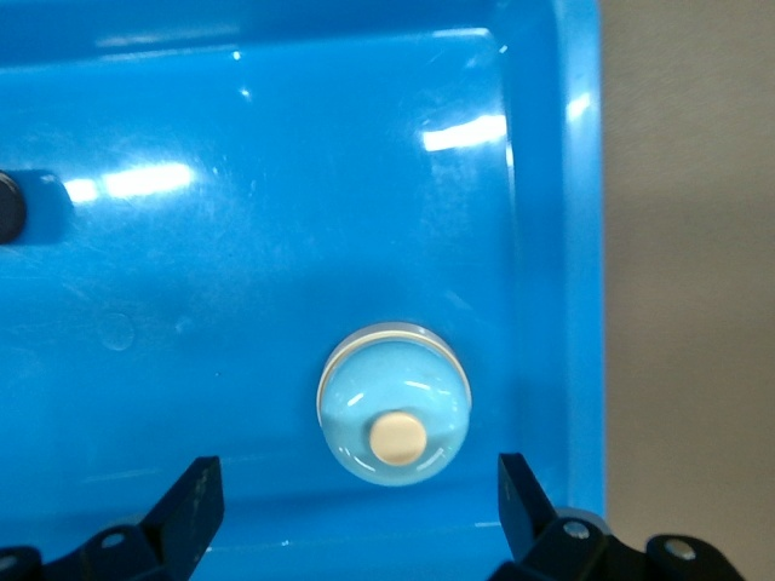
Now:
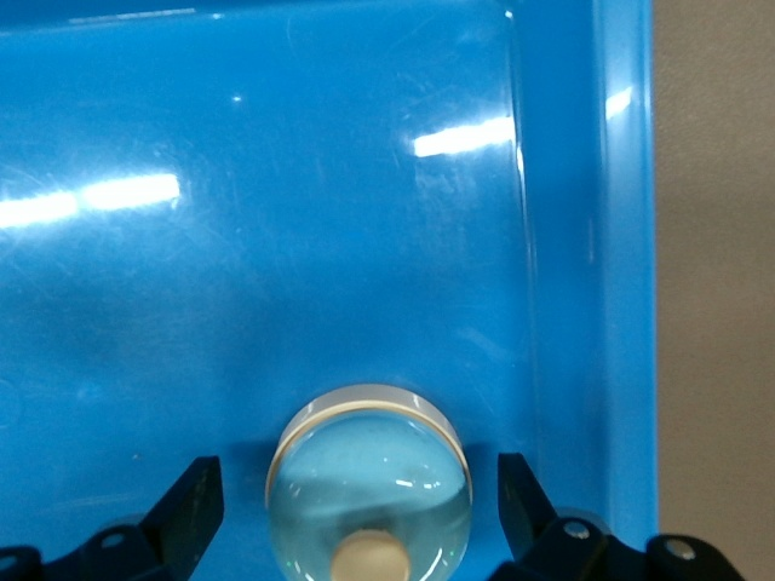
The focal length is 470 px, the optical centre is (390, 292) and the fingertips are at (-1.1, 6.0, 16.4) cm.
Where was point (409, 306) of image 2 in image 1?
[425, 264]
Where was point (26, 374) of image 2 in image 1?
[138, 310]
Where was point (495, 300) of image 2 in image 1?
[490, 261]
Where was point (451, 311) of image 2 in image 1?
[455, 269]
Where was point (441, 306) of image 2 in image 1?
[448, 265]
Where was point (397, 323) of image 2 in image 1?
[415, 277]
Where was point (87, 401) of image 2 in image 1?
[184, 331]
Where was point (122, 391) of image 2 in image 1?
[209, 324]
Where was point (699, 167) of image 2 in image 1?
[644, 163]
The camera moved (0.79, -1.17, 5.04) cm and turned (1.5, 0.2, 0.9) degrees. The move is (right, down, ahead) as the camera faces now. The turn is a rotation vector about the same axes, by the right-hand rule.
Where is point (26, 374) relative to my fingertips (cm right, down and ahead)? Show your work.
In image 1: (138, 310)
Lens distortion: small
Corrected for the turn = (138, 310) rotated by (-1.5, -0.2, -0.9) degrees = (136, 326)
Parallax in x = 136 - 26 = 110 px
Pixels from centre = 136 - 390 = -254 px
Depth = (focal length * move right - pixels from centre * move ahead) / parallax = (470 * 0.79 - (-254) * 5.04) / 110 = (371.3 - (-1280.16)) / 110 = 1651.46 / 110 = 15.0 cm
Right of the camera ≈ -11.8 cm
Down from the camera ≈ 2.7 cm
From the fingertips = (right, down, depth) - fingertips = (-11.8, 2.7, 15.0) - (-1.1, 6.0, 16.4) = (-10.7, -3.3, -1.4) cm
Between the fingers? no
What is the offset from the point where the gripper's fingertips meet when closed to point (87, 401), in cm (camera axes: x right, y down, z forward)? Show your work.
In image 1: (184, 331)
Lens distortion: small
Corrected for the turn = (184, 331) rotated by (-1.5, -0.2, -0.9) degrees = (182, 347)
Parallax in x = 182 - 87 = 95 px
Pixels from centre = 182 - 390 = -208 px
Depth = (focal length * move right - pixels from centre * move ahead) / parallax = (470 * 0.79 - (-208) * 5.04) / 95 = (371.3 - (-1048.32)) / 95 = 1419.62 / 95 = 14.9 cm
Right of the camera = (x - centre x) * depth / focal length = (87 - 390) * 14.9 / 470 = -9.6 cm
Down from the camera = (y - centre y) * depth / focal length = (401 - 292) * 14.9 / 470 = 3.5 cm
From the fingertips = (right, down, depth) - fingertips = (-9.6, 3.5, 14.9) - (-1.1, 6.0, 16.4) = (-8.5, -2.5, -1.5) cm
Between the fingers? no
